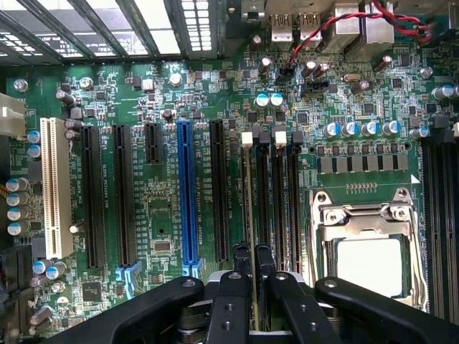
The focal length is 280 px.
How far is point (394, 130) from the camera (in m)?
0.18
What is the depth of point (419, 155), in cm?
19.2
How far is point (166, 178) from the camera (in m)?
0.19
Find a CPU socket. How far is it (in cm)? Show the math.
Pixel: (366, 251)
Opposite edges: (308, 253), (419, 249)
Apparent size = sqrt((419 - 308)**2 + (253 - 249)**2) = 111 px
True size ~ 7.5 cm
Distance from the camera = focal length * true size / apparent size = 280 * 7.5 / 111 = 18.9 cm
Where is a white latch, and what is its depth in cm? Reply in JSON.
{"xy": [247, 138], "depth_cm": 16.9}
